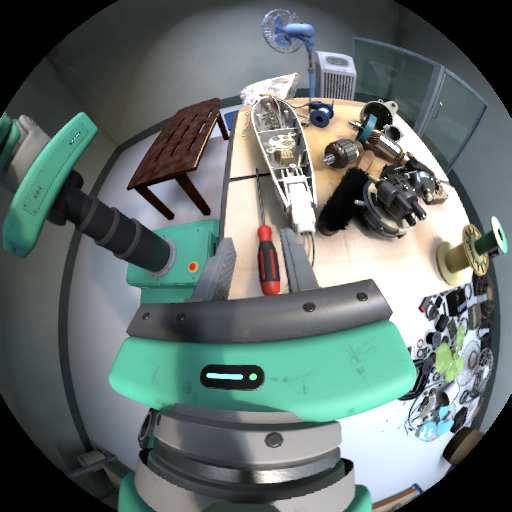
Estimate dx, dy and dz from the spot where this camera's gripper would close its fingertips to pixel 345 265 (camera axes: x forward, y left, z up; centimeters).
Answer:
(4.4, -10.9, -2.3)

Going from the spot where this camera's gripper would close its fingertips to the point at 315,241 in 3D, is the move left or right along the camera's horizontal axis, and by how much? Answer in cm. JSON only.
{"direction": "right", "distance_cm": 7.4}

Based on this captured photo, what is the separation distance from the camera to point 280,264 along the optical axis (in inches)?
8.34

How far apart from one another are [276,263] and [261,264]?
0.67 inches

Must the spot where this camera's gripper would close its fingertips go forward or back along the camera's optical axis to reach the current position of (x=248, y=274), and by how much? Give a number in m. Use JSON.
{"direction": "forward", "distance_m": 0.063}

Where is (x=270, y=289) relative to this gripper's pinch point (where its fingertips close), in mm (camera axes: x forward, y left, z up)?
(31, -14, -47)

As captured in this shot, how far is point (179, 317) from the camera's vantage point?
6.4cm

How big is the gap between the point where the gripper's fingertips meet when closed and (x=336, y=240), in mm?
117

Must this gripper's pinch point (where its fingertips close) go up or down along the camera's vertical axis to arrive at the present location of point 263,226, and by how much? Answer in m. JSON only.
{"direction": "up", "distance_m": 0.024}

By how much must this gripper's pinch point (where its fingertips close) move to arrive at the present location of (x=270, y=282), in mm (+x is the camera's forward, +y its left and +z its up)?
(32, -14, -40)

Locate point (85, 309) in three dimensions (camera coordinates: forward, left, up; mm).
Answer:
(1037, 1614, -506)

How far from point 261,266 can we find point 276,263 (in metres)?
0.017

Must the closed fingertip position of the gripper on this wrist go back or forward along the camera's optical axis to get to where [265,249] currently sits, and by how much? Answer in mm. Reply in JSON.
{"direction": "forward", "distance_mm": 46}

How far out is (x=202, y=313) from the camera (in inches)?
2.54

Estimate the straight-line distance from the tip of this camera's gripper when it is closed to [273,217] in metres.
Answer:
0.095

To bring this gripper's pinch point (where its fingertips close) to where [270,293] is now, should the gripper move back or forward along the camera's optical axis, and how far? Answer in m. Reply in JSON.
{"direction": "forward", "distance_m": 0.032}

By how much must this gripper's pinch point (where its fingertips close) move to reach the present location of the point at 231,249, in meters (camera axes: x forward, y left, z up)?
(-0.008, 0.022, -0.006)

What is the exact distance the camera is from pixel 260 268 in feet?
0.639

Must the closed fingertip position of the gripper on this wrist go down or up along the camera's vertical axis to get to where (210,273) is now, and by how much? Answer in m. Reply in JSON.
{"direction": "down", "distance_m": 0.023}

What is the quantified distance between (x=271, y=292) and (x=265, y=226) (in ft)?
0.262
